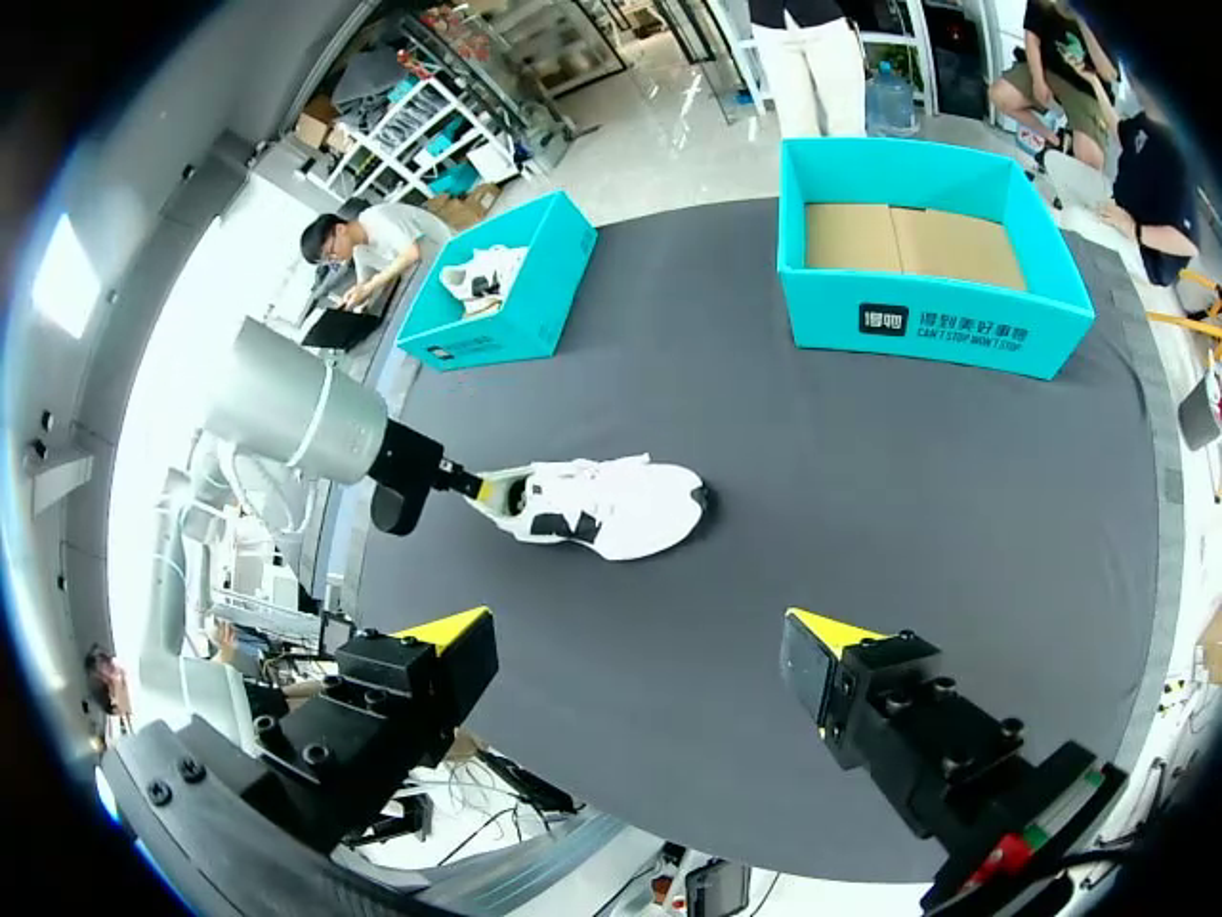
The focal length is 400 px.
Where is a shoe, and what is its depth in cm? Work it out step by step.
Location: (631, 507)
Endpoints: (585, 461), (592, 549)
Size in the image = sqrt((592 - 585)**2 + (549 - 461)**2) = 88 px
Real size ~ 10.7 cm
Distance from the camera = focal length * real size / size in the image = 400 * 10.7 / 88 = 48.6 cm
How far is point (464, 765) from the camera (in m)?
1.385
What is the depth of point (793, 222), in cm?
40.9
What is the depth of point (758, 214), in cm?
55.2
